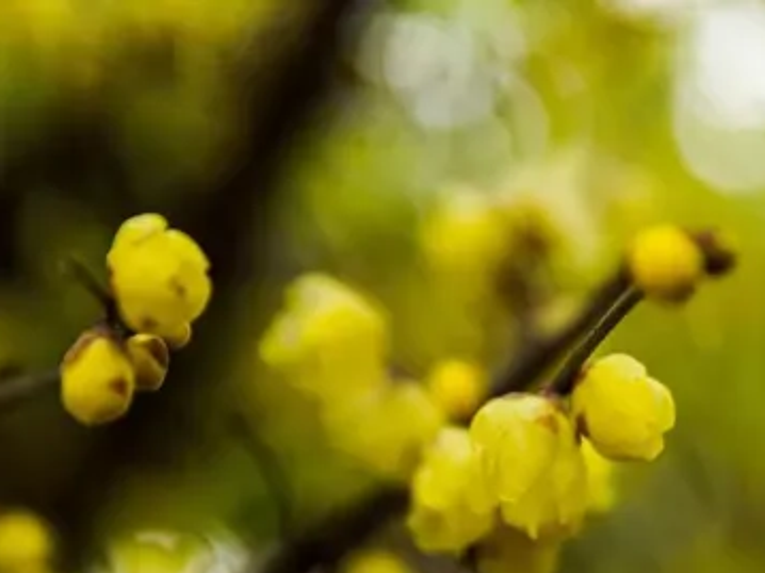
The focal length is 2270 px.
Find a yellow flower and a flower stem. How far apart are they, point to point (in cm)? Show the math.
Yellow flower: at (531, 463), depth: about 31.8 cm
Flower stem: at (593, 344), depth: about 31.5 cm
Gap in the image plane: about 1.9 cm
Depth gap = 31.8 - 31.5 = 0.3 cm
Total distance = sqrt(gap in the image plane^2 + depth gap^2) = sqrt(1.9^2 + 0.3^2) = 1.9 cm
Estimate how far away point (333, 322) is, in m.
0.378
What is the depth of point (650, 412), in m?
0.320
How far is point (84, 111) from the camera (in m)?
0.580
